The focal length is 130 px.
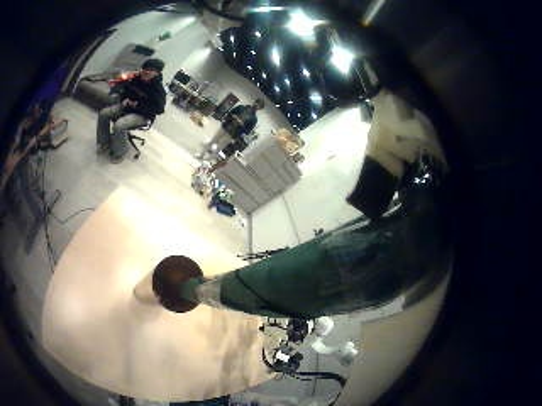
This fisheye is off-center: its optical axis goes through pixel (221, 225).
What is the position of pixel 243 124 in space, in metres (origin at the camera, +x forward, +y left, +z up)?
(1.535, -0.301, 1.483)

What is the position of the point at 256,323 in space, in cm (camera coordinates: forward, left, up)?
(53.8, -17.6, -51.4)

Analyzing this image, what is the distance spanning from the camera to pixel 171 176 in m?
1.565

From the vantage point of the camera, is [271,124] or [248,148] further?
[271,124]

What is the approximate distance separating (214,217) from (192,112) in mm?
4464

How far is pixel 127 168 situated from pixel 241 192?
1.661m

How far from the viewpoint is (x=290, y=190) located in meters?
1.791

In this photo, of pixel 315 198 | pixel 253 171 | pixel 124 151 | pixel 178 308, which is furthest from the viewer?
pixel 253 171

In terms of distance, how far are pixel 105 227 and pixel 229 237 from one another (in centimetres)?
148.6

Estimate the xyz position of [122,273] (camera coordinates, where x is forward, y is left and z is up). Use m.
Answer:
(0.303, 0.299, -0.145)

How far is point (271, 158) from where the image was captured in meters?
1.581

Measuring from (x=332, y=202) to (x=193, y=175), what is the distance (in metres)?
1.875

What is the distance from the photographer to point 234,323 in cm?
46.2

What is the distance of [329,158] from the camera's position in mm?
1358

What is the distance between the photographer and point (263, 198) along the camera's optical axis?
2.094m

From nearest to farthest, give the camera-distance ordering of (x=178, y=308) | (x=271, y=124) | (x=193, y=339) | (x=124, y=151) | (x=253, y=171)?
(x=178, y=308) < (x=193, y=339) < (x=124, y=151) < (x=253, y=171) < (x=271, y=124)

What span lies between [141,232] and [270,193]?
2.004 metres

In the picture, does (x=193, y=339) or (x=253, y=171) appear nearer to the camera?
(x=193, y=339)

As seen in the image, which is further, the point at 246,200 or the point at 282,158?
the point at 246,200

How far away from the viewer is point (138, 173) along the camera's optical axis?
1223mm

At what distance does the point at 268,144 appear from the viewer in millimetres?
1518

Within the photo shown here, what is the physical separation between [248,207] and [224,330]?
6.723 feet

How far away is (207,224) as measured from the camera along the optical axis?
1.564m
